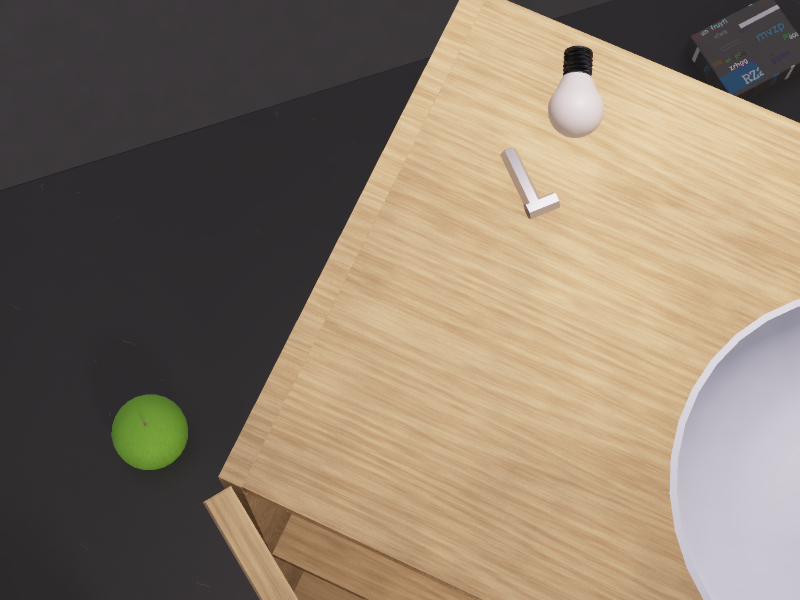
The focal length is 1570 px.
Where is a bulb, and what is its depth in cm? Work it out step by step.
Position in the image: (576, 96)
Opposite edges: (576, 46), (576, 137)
Size in the image = 137 - 46 = 91 px
Real size ≈ 4.4 cm
Distance = focal length · real size / size in the image = 1570 · 4.4 / 91 = 75.9 cm
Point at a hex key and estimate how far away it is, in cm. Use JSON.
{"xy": [527, 186], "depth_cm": 72.3}
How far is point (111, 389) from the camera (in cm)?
134.6
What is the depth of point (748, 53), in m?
1.418
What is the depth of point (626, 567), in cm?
67.9
